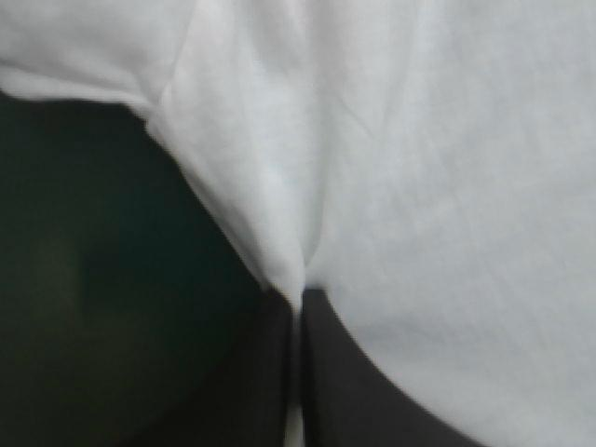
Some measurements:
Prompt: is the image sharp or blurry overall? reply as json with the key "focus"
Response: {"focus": "blurry"}

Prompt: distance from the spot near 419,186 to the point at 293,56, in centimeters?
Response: ~4.6 centimetres

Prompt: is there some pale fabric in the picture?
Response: yes, there's pale fabric in view.

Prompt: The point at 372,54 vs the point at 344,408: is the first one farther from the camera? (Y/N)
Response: Y

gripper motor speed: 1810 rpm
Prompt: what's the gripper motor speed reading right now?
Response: 1810 rpm

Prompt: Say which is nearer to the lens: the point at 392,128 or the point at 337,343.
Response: the point at 337,343

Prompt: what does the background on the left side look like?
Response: very dark, greenish-black area

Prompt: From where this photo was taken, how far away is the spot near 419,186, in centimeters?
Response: ~12.1 centimetres

